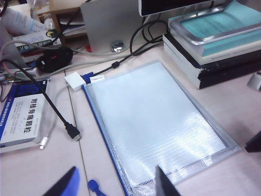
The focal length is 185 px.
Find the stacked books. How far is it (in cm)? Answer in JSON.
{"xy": [212, 44], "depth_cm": 45.7}
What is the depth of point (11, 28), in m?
0.562
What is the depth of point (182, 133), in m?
0.403
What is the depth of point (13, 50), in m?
0.515
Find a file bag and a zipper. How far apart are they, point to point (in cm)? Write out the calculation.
File bag: pixel (157, 122), depth ≈ 42.5 cm
Zipper: pixel (104, 134), depth ≈ 40.8 cm
Difference across the image ≈ 12.1 cm
Depth difference = 42.5 - 40.8 = 1.7 cm
Straight-line distance = sqrt(difference across the image^2 + depth difference^2) = sqrt(12.1^2 + 1.7^2) = 12.2 cm
